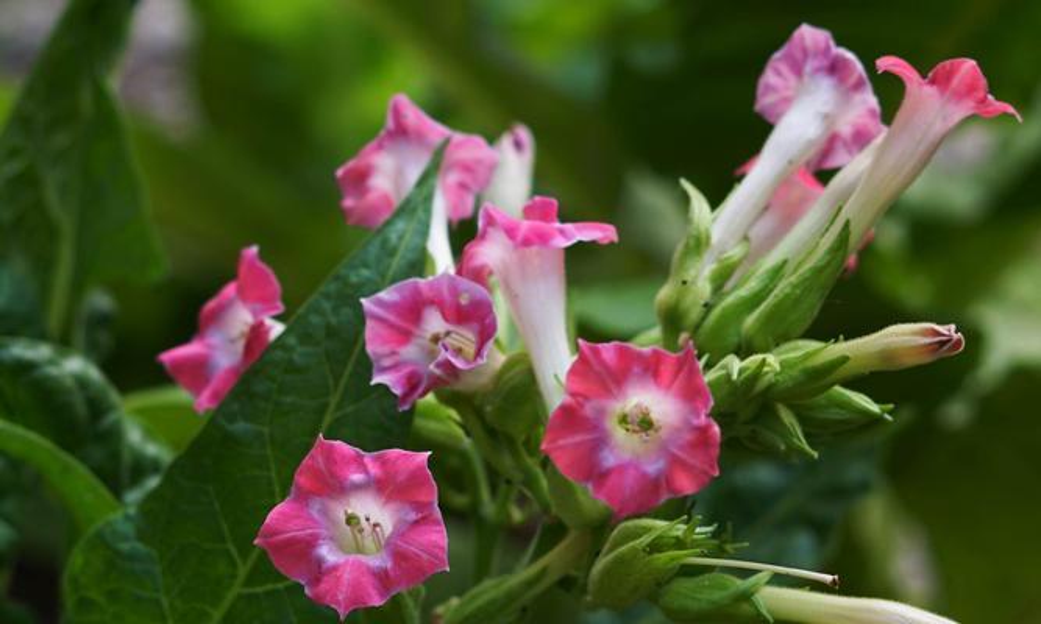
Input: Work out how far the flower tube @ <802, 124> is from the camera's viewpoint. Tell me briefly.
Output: Maybe 15.9 inches.
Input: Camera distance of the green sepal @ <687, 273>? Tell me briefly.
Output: The camera is 15.3 inches from the green sepal @ <687, 273>.
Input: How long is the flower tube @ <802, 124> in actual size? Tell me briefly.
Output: Looks like 1.7 inches.
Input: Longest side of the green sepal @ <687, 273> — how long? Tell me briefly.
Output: I make the green sepal @ <687, 273> about 1.0 inches.
